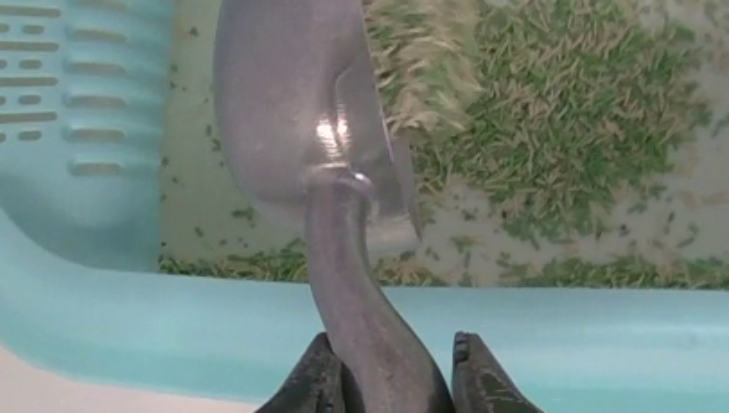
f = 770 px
quick q: the point at <388, 155> farther from cam than the point at <485, 293>? No.
quick q: the point at <42, 149> farther from cam than the point at <546, 255>? No.
quick q: the point at <464, 327> farther from cam than the point at <119, 200>? No.
The point at <345, 101> — depth, in millimetres? Around 163 mm.
